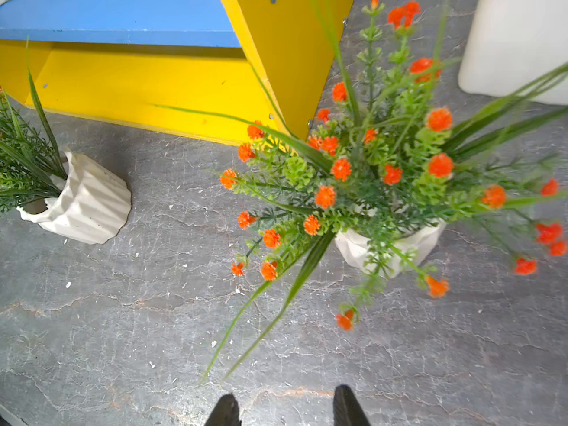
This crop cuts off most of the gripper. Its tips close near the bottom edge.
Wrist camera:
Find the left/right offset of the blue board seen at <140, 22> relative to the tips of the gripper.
Left: 112 millimetres
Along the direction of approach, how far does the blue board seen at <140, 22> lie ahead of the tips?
About 217 millimetres
